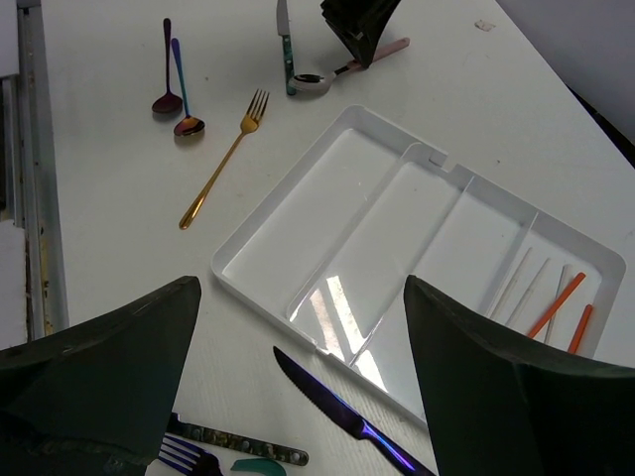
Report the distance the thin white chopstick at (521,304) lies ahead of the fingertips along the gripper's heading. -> About 12.9 centimeters.
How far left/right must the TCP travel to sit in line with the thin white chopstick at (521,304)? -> Around 22.2 centimeters right.
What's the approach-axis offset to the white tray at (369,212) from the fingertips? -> Looks like 23.5 centimeters.
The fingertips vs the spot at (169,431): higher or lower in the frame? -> In the frame, the fingertips appear higher than the spot at (169,431).
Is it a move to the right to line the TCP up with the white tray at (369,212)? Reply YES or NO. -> YES
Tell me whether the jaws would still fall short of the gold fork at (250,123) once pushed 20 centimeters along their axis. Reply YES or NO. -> YES
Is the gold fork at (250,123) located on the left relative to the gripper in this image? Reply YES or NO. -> YES
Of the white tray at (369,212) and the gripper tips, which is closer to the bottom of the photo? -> The gripper tips are nearer the bottom of the photo than the white tray at (369,212).
